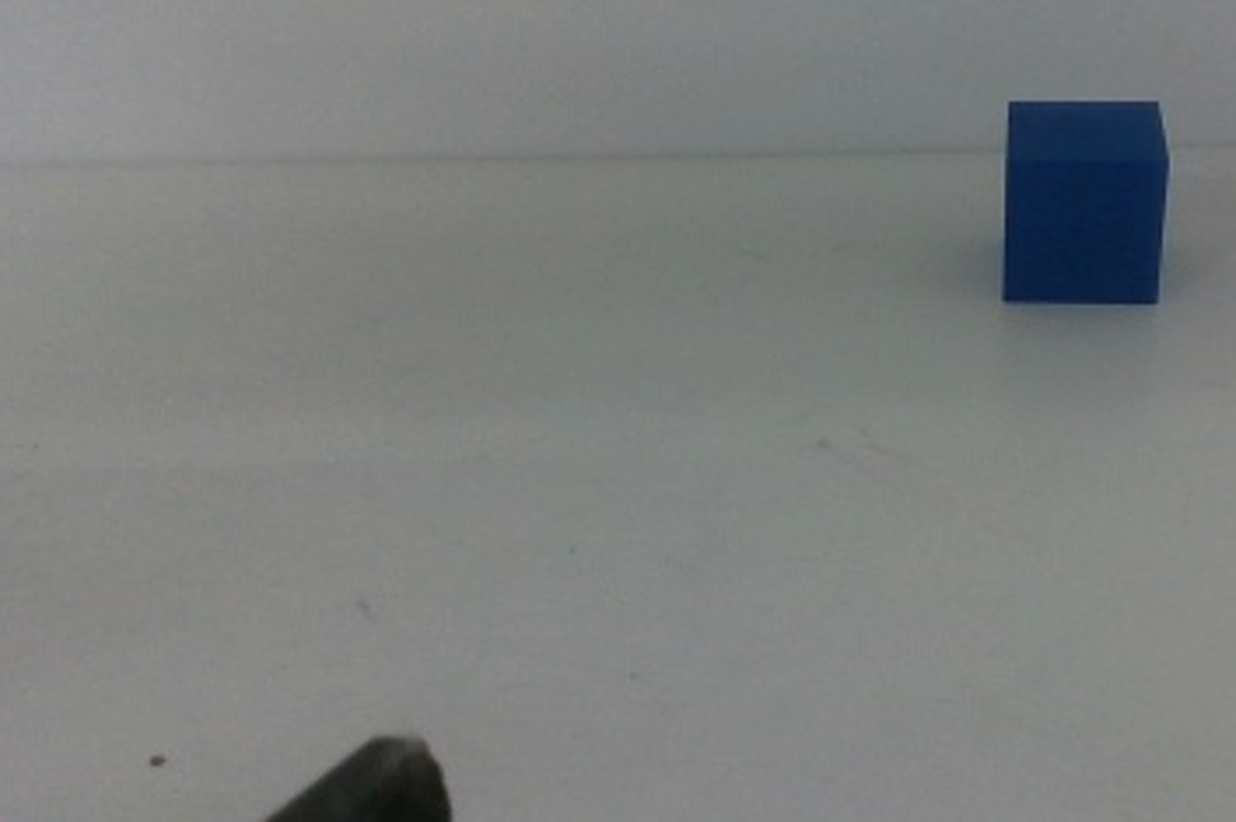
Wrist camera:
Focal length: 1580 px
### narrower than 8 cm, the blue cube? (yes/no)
yes

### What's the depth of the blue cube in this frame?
49.6 cm

